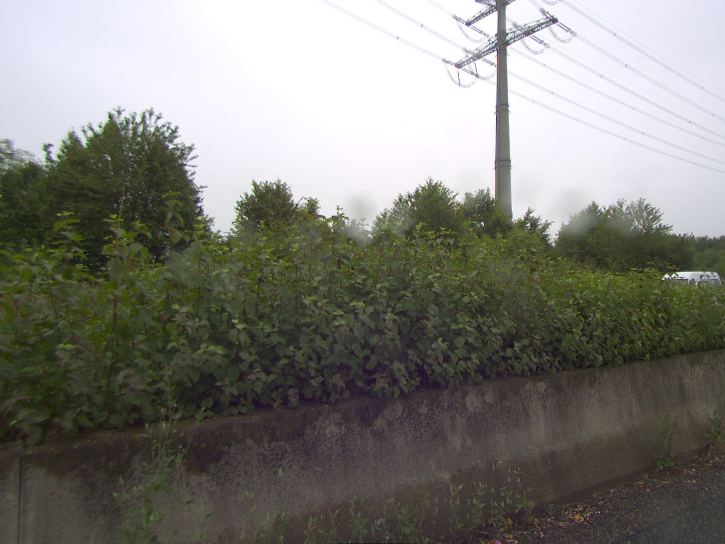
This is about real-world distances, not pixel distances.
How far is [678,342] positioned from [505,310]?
1.87 metres

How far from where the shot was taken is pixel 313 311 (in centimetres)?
261

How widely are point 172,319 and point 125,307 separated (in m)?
0.24

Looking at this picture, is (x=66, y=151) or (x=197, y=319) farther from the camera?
(x=66, y=151)

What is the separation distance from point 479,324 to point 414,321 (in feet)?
1.42

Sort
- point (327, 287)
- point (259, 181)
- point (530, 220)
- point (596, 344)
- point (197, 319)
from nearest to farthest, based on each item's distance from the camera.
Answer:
point (197, 319)
point (327, 287)
point (596, 344)
point (259, 181)
point (530, 220)

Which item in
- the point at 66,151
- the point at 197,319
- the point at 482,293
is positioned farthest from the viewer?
the point at 66,151

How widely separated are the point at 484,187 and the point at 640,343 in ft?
136

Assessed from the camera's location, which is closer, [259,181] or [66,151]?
[66,151]

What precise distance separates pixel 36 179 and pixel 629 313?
94.1 feet

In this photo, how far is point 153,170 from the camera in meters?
26.2

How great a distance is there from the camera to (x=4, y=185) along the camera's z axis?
23532 mm

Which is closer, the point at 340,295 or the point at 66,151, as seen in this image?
the point at 340,295

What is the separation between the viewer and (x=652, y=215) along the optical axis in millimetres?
40452

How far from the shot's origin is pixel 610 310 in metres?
3.72

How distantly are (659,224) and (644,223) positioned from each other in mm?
2293

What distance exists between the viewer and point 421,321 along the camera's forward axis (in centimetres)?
275

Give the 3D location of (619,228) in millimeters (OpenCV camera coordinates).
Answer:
(22910, -3711, 39084)

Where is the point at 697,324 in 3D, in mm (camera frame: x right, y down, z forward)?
(3363, 505, 4377)

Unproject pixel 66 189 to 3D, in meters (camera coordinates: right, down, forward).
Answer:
(-16.66, -4.48, 25.69)

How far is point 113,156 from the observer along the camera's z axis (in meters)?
25.2

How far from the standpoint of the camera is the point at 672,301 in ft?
14.3

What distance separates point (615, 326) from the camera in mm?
3710
